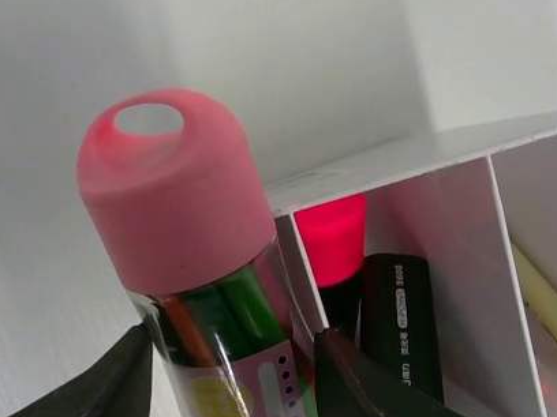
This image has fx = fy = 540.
<question>Which is further into the scene, pixel column 410, row 215 or pixel column 77, row 345?
[A] pixel column 77, row 345
[B] pixel column 410, row 215</question>
<answer>[A] pixel column 77, row 345</answer>
<question>Work out which of pixel column 456, row 334 and pixel column 137, row 282 is closer to the camera.
[A] pixel column 456, row 334
[B] pixel column 137, row 282</question>
<answer>[B] pixel column 137, row 282</answer>
<question>how far away is pixel column 284, row 375 from the camera in this shot
[A] 135 mm
[B] 53 mm
[C] 84 mm
[D] 33 mm</question>
<answer>[A] 135 mm</answer>
